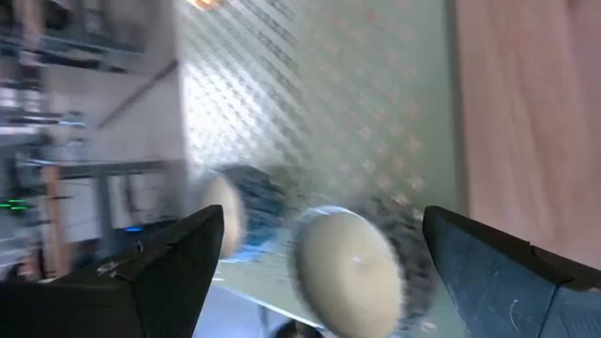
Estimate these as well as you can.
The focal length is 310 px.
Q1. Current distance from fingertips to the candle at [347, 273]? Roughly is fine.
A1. 3 centimeters

